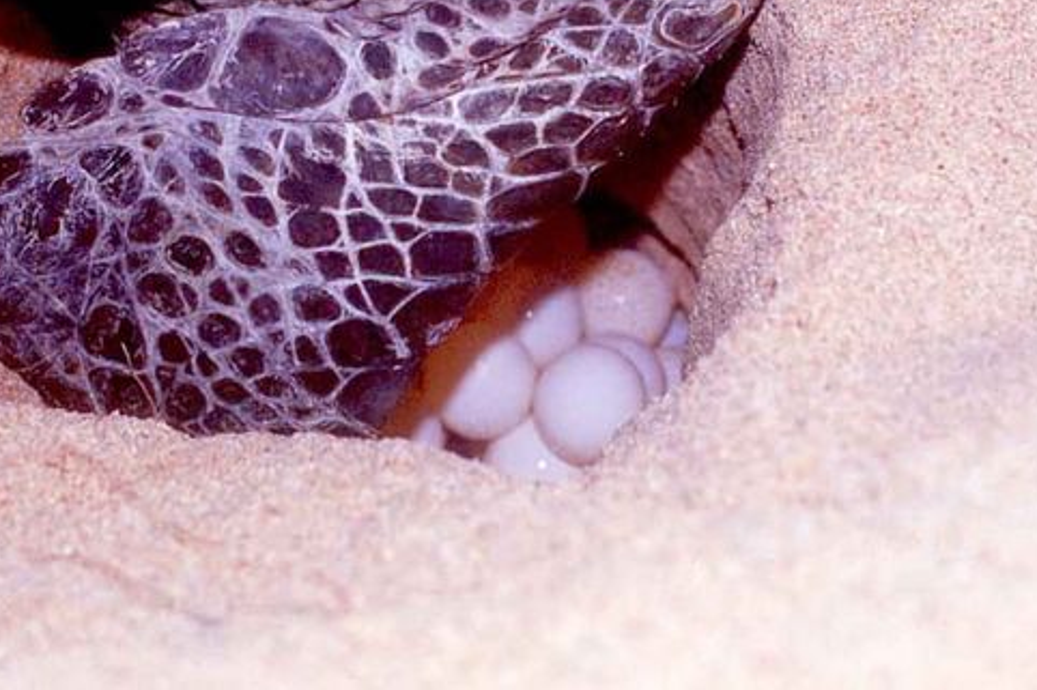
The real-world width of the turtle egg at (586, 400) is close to 4.5 centimetres.
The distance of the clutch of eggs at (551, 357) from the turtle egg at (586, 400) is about 3.8 centimetres.
